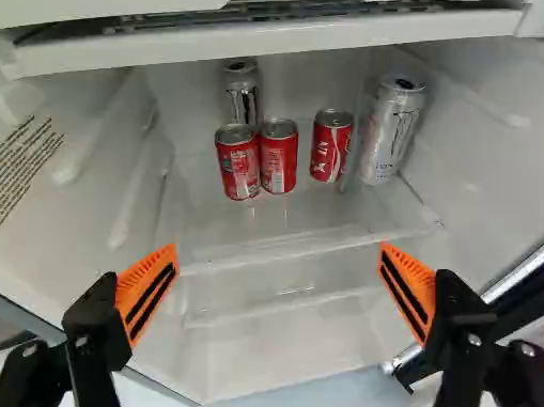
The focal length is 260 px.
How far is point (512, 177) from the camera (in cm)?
25.0
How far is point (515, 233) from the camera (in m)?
0.255
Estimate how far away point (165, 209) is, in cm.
39.9
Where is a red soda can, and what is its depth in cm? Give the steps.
Location: (329, 147)
Edges: (328, 182), (334, 110)
Apparent span = √((334 − 328)² + (182 − 110)²) = 72 px
True span ≈ 11.1 cm
Distance = focal length × true span ÷ apparent span = 260 × 11.1 ÷ 72 = 40.1 cm
